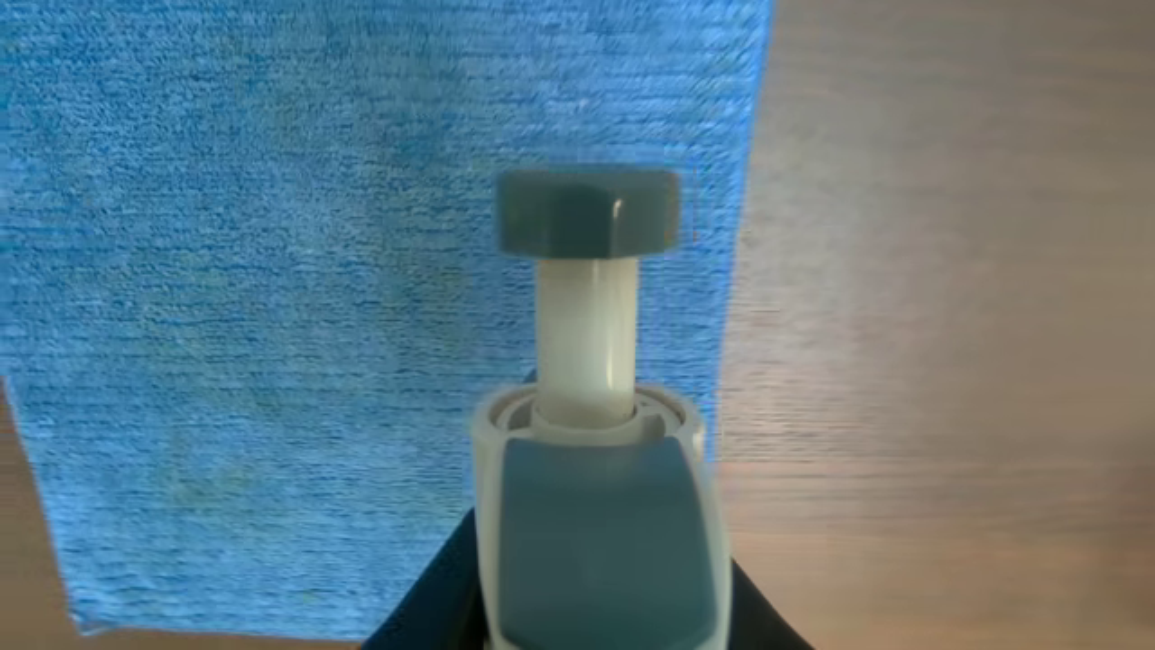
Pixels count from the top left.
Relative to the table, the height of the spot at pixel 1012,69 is 0.0 centimetres.
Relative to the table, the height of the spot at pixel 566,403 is 15.5 centimetres.
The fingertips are 14.2 centimetres off the table.
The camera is 22.5 centimetres above the table.
